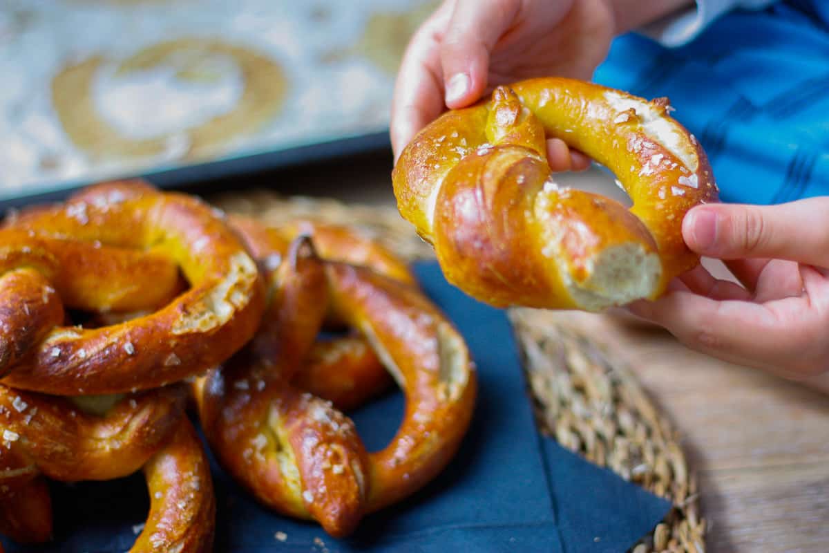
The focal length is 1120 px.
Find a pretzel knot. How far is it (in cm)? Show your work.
Position in the image: (548, 220)
Edges: (394, 190), (713, 200)
Apparent span = sqrt((713 - 394)^2 + (200 - 190)^2) = 319 px
Actual span ≈ 10.5 cm
Distance = focal length * actual span / apparent span = 1120 * 10.5 / 319 = 36.9 cm
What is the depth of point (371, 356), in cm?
50.8
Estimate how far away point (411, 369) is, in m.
0.480
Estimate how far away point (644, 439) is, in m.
0.493
